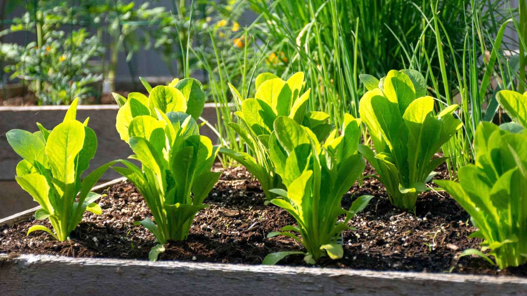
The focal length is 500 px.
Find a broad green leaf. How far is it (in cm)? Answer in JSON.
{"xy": [64, 155], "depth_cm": 63.2}
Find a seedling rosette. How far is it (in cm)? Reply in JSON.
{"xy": [168, 156], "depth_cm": 62.6}
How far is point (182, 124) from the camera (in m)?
0.634
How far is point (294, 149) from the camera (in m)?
0.579
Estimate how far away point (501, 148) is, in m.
0.522
